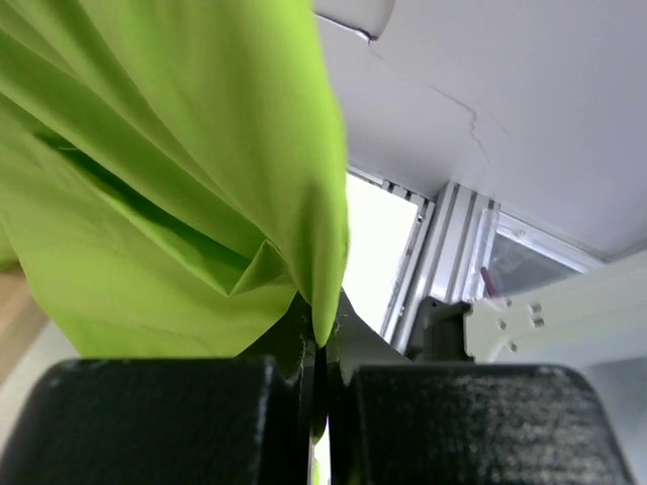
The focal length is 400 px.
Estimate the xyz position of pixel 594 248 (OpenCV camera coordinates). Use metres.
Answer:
(0.417, 0.009, 0.596)

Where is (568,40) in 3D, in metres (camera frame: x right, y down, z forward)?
(0.261, -0.213, 0.414)

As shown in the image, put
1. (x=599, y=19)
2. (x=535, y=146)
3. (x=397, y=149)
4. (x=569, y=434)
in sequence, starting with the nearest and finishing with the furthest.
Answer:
(x=569, y=434) → (x=599, y=19) → (x=535, y=146) → (x=397, y=149)

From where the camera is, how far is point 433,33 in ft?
1.512

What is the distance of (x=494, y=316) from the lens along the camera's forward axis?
29.5 cm

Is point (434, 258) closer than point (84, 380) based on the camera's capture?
No

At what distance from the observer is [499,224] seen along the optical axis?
58.8 centimetres

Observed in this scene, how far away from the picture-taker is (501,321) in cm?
28.8

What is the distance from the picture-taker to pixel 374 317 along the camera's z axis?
0.485 meters

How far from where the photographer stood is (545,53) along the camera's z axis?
0.430 m

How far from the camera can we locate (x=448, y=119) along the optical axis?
1.757 ft

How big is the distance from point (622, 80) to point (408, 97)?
0.237 m

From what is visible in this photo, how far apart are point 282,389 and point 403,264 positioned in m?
0.503

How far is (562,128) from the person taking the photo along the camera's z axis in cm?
48.4

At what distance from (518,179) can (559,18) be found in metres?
0.216

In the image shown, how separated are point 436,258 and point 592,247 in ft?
0.877

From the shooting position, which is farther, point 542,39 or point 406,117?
point 406,117
